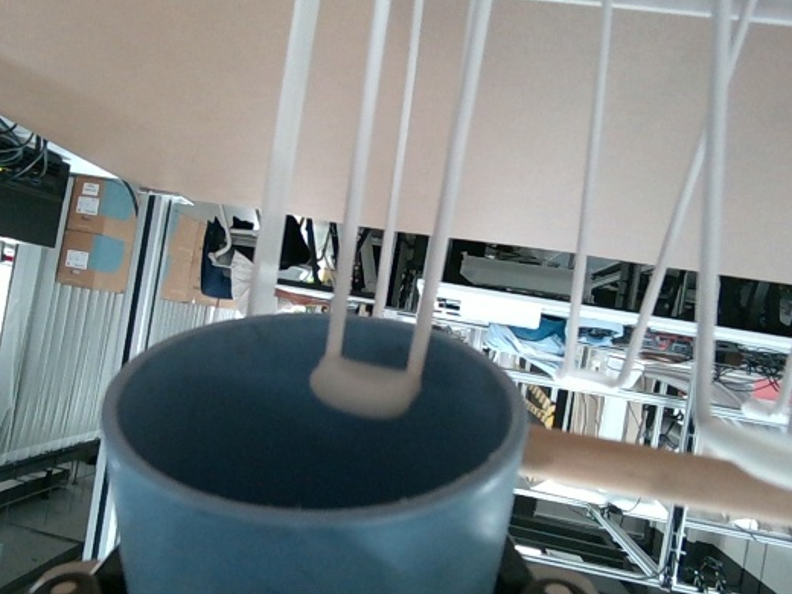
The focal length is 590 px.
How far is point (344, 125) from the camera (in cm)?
44.7
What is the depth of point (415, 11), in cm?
26.2
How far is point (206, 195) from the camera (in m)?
0.841
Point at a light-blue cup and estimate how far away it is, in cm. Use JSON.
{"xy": [305, 539], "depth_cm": 8.5}
